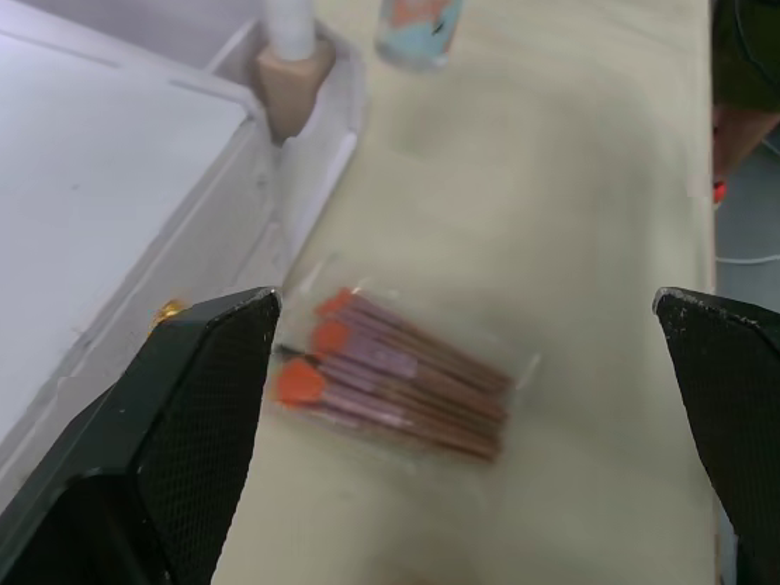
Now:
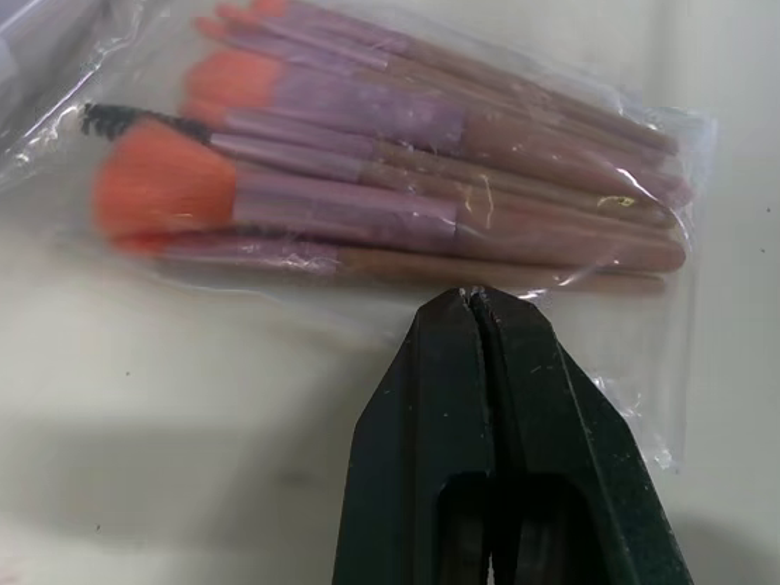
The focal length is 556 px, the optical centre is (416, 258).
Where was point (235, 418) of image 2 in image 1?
[327, 476]
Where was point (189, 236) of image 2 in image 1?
[314, 407]
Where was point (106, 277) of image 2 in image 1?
[284, 421]
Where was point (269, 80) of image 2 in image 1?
[346, 342]
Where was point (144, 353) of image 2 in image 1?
[296, 450]
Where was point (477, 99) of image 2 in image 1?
[430, 350]
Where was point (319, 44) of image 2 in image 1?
[367, 324]
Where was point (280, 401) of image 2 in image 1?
[344, 471]
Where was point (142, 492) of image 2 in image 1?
[295, 500]
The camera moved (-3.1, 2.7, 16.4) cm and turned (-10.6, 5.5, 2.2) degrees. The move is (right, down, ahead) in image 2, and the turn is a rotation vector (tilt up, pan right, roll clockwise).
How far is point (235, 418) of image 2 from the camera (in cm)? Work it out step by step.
Match in image 1: (327, 476)
Lens distortion: small
Without the rotation = (327, 476) rotated by (10.6, -5.5, -2.2) degrees = (284, 371)
Shift in x = 284 - 235 = 49 px
Pixels from centre = 284 - 416 = -132 px
Depth = (focal length * move right - pixels from centre * move ahead) / shift = (556 * (-3.1) - (-132) * 16.4) / 49 = (-1723.6 - (-2164.8)) / 49 = 441.2 / 49 = 9.0 cm
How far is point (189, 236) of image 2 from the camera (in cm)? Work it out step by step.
Match in image 1: (314, 407)
Lens distortion: small
Without the rotation = (314, 407) rotated by (10.6, -5.5, -2.2) degrees = (266, 308)
Shift in x = 266 - 189 = 77 px
Pixels from centre = 266 - 416 = -150 px
Depth = (focal length * move right - pixels from centre * move ahead) / shift = (556 * (-3.1) - (-150) * 16.4) / 77 = (-1723.6 - (-2460)) / 77 = 736.4 / 77 = 9.6 cm
